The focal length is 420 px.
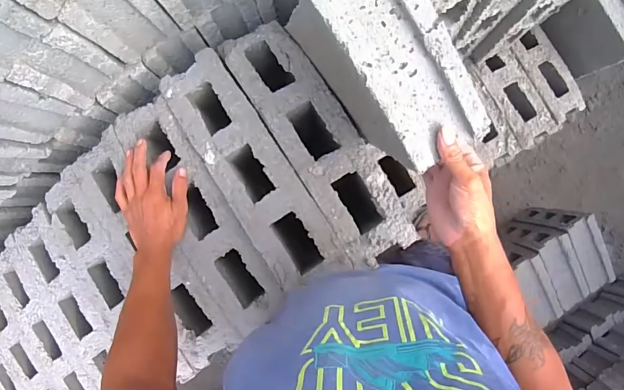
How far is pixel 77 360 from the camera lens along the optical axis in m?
0.599

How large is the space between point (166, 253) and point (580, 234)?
954mm

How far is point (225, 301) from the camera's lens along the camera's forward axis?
0.577m

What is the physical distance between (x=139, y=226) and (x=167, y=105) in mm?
180

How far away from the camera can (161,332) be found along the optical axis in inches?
16.76

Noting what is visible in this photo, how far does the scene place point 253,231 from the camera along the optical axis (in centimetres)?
56.1

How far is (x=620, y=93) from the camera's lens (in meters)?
1.255

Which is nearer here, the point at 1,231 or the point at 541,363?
the point at 541,363

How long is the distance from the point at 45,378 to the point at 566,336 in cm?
145.2

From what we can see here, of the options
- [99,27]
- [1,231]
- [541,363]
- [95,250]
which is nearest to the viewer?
[541,363]

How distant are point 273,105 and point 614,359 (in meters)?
1.071

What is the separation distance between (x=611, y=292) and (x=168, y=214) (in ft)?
4.661

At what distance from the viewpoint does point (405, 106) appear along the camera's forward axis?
386 mm

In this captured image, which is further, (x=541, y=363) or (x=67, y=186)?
(x=67, y=186)

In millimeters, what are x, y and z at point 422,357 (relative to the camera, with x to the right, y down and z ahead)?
(75, 108, 257)

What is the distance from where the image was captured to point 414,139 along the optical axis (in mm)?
385

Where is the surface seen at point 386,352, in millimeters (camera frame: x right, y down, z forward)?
(51, 107, 267)

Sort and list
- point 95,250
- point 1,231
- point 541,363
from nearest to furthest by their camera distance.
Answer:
point 541,363 → point 95,250 → point 1,231

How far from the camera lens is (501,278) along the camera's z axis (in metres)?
0.379

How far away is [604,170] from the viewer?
1265 mm

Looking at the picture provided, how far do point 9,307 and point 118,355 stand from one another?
446 millimetres

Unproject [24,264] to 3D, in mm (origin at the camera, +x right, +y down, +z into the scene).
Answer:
(-521, 97, 614)

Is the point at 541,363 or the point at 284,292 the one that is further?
the point at 284,292
